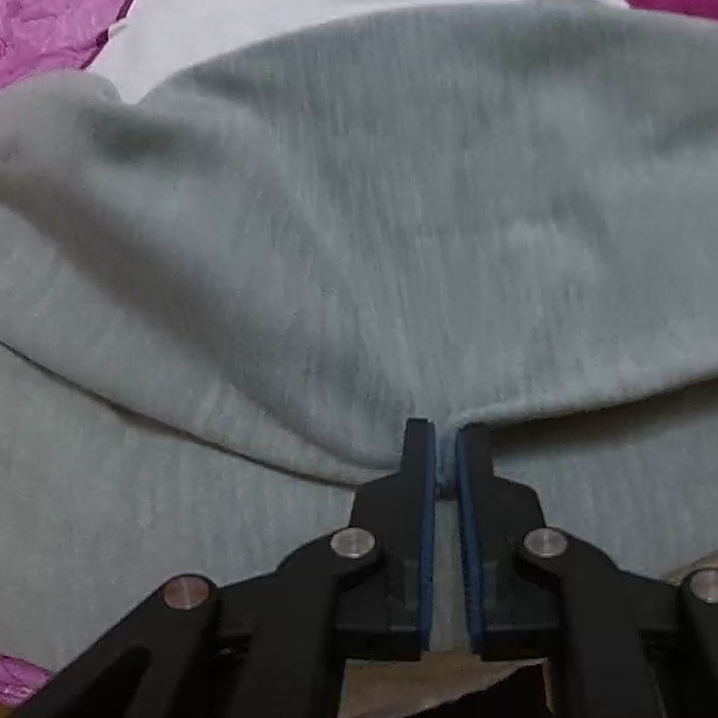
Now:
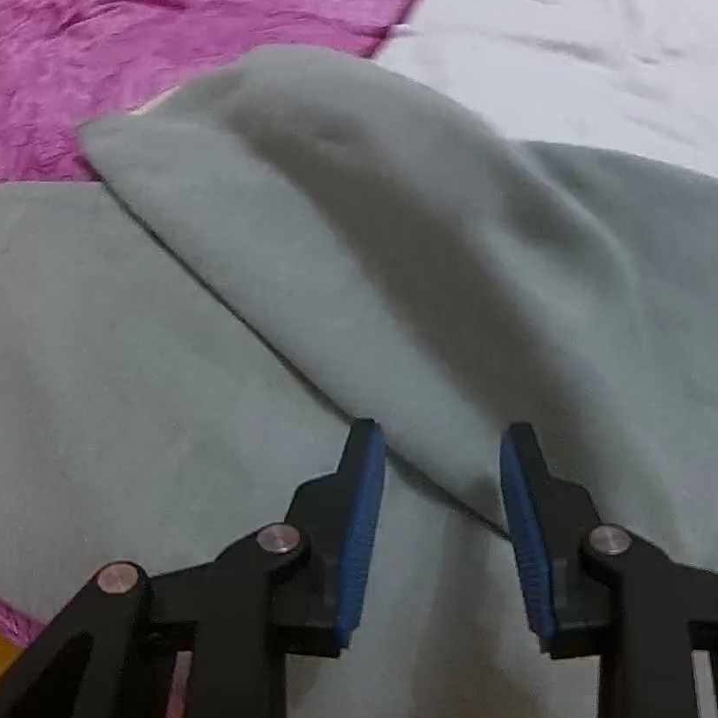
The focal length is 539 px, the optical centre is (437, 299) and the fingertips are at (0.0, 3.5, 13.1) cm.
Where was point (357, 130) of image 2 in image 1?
[15, 143]
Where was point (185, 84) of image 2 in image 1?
out of view
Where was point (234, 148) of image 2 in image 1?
out of view
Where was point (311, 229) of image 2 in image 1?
[25, 240]
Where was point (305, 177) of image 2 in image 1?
[13, 200]
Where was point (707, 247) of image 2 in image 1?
[382, 78]
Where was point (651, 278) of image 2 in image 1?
[324, 136]
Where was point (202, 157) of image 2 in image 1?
out of view
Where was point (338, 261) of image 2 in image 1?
[43, 258]
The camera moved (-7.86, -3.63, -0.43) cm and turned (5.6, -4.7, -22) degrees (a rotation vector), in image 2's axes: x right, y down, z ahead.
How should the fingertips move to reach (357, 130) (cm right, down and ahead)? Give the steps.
Match in image 1: (15, 143)
Lens distortion: too large to triangulate
Depth ≈ 16.2 cm
Right of the camera ≈ -2.5 cm
Down from the camera ≈ -5.3 cm
From the fingertips = (right, down, depth) - fingertips = (-2.5, -5.3, 16.2) - (0.0, 3.5, 13.1) = (-2.5, -8.8, 3.1) cm
Between the fingers? no
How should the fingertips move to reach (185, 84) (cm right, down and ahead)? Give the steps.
Match in image 1: out of view, so can't triangulate
Depth ≈ 19.3 cm
Right of the camera ≈ -10.4 cm
Down from the camera ≈ -8.9 cm
From the fingertips = (right, down, depth) - fingertips = (-10.4, -8.9, 19.3) - (0.0, 3.5, 13.1) = (-10.4, -12.4, 6.2) cm
Between the fingers? no
